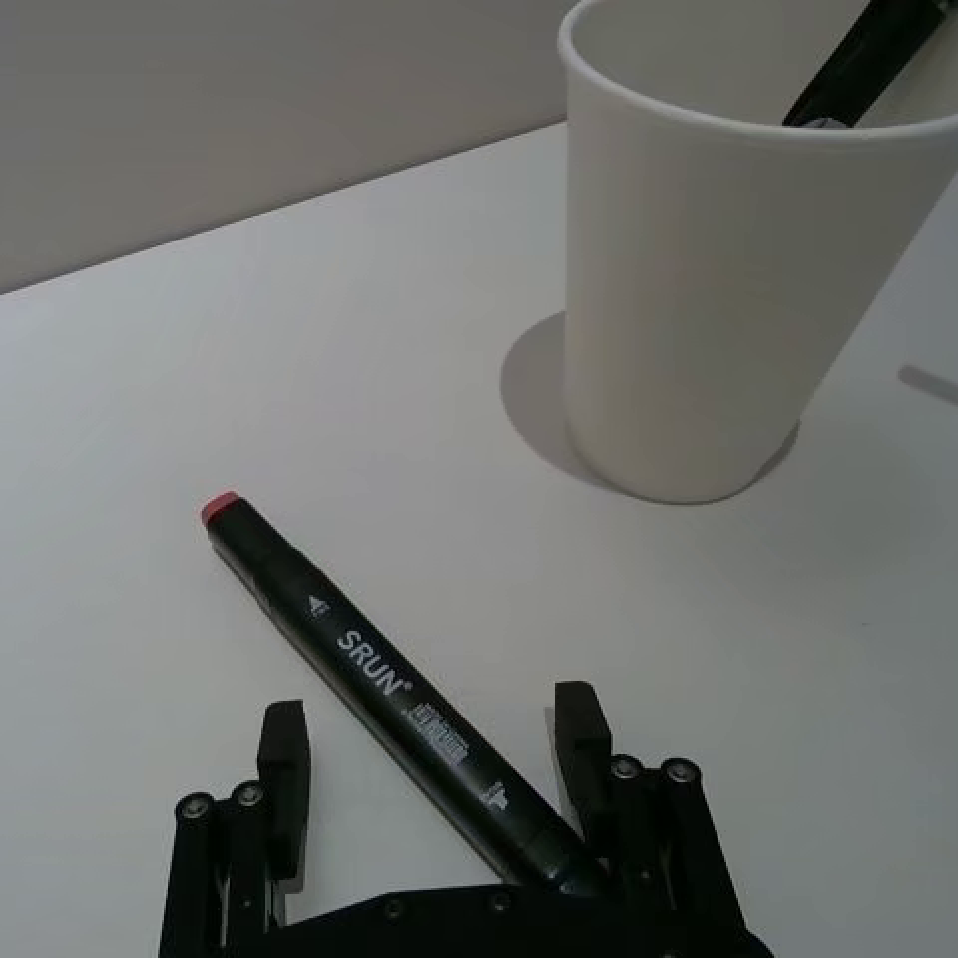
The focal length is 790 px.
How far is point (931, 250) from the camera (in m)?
0.31
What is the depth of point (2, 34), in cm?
25.1
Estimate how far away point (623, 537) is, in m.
0.22
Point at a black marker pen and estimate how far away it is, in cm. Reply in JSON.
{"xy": [378, 689], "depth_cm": 17.1}
